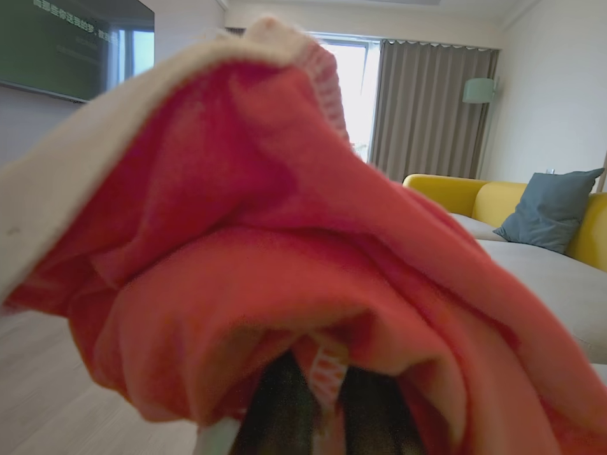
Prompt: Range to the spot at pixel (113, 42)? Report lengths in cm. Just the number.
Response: 192.9

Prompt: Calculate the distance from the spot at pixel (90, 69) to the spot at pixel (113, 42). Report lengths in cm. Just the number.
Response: 26.4

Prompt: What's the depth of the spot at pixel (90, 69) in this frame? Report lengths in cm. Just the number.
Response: 179.8

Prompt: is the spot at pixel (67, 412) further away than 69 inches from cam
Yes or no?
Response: no

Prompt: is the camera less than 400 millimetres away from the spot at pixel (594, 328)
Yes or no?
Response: no

